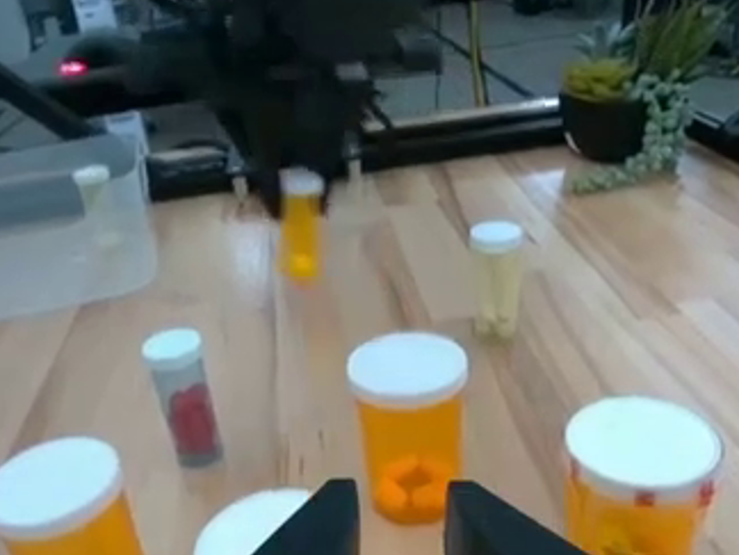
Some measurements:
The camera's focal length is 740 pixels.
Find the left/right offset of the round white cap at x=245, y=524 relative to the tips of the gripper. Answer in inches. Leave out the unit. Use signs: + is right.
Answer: -1.4
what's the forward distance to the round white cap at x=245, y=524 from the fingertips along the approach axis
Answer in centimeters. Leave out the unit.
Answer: 8.7
